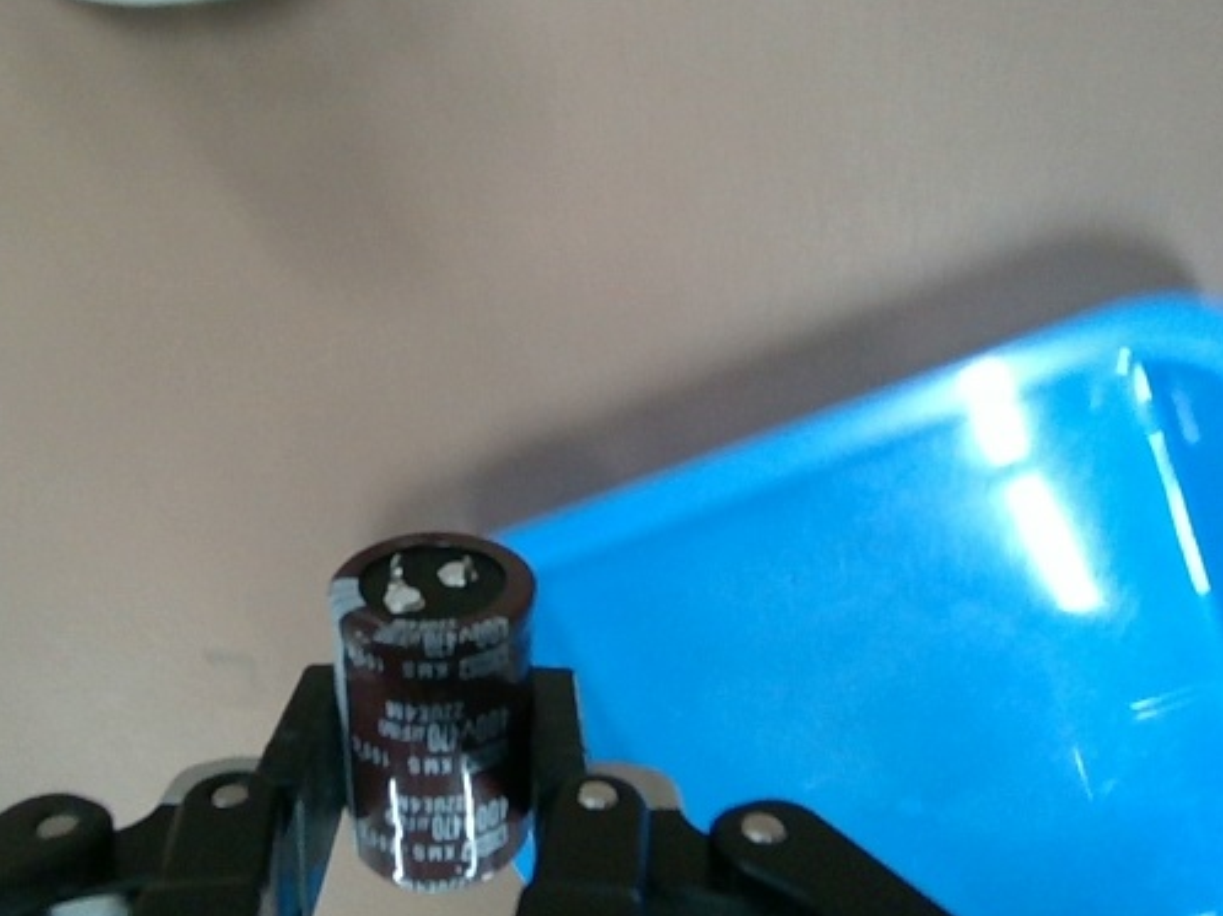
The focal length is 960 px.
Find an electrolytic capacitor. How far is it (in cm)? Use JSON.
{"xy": [428, 710], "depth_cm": 13.3}
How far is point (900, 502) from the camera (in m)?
0.289
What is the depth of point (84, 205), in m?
0.298
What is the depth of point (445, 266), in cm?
28.7
